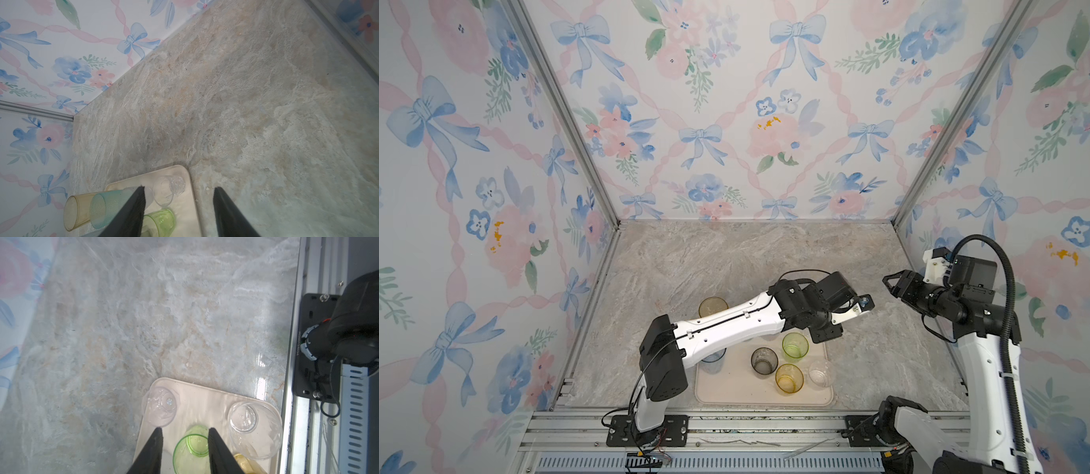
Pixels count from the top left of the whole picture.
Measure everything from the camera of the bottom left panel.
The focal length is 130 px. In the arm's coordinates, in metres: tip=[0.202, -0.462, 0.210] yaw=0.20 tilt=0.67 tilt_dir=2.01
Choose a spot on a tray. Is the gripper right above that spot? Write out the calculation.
Tray: at (205, 396)
Going straight down, the gripper lands at: (204, 400)
Gap right in the picture ≈ 0.002 m
Gap up in the picture ≈ 0.007 m
Picture right, in the arm's axes = (cos(yaw), sin(yaw)) = (cos(0.20), sin(0.20)) = (0.980, 0.199)
Picture up, in the arm's axes = (-sin(yaw), cos(yaw)) = (-0.199, 0.980)
Move = gap right × picture right + gap up × picture up = 0.002 × (0.980, 0.199) + 0.007 × (-0.199, 0.980) = (0.001, 0.007) m
Target = tip + move = (0.202, -0.462) + (0.001, 0.007) = (0.203, -0.455) m
Distance to move = √(0.001² + 0.007²) = 0.007 m
Lined up (within 0.02 m)? 0.007 < 0.02, so yes
